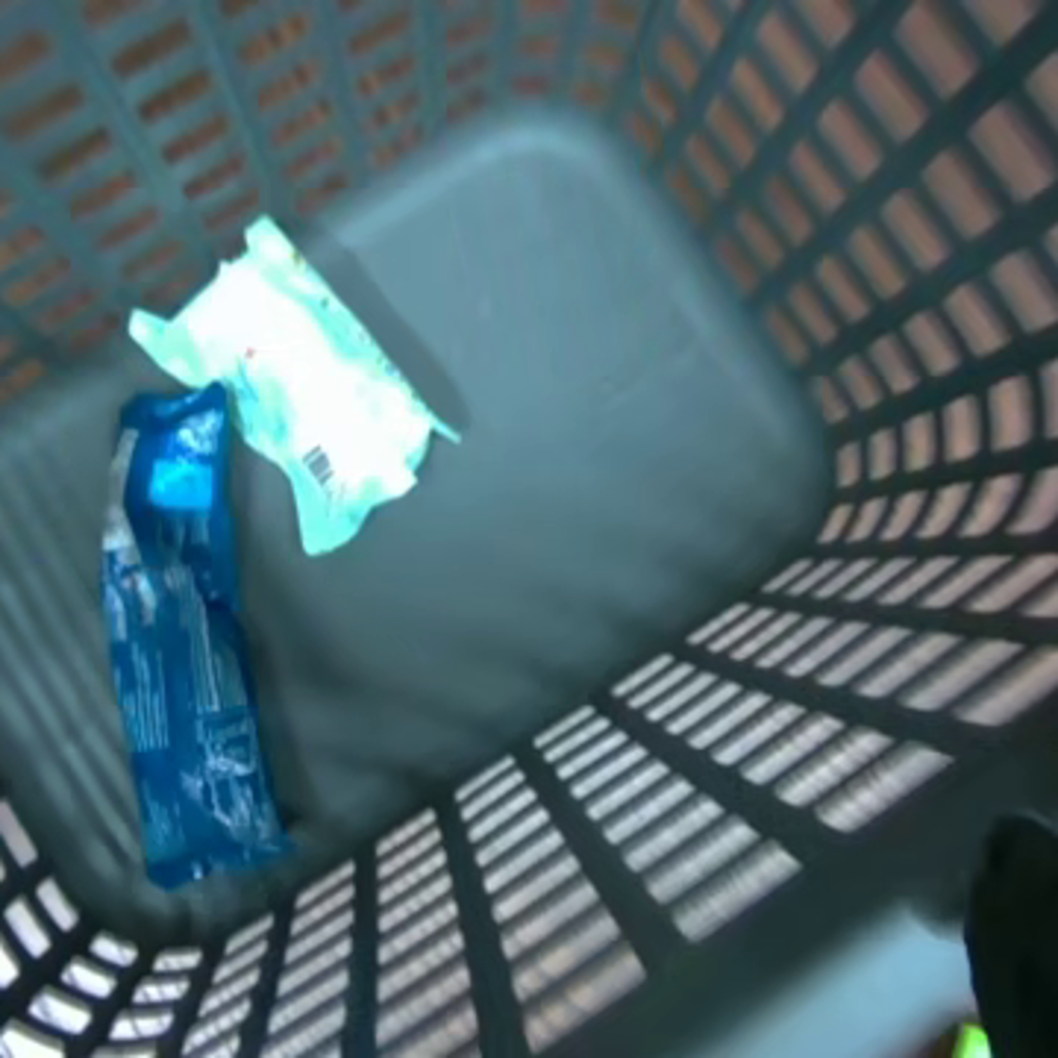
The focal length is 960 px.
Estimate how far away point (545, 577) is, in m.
0.399
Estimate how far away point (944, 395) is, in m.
0.315
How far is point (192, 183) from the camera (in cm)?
33.6
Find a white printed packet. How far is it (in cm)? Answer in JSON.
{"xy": [265, 336], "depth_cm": 37.6}
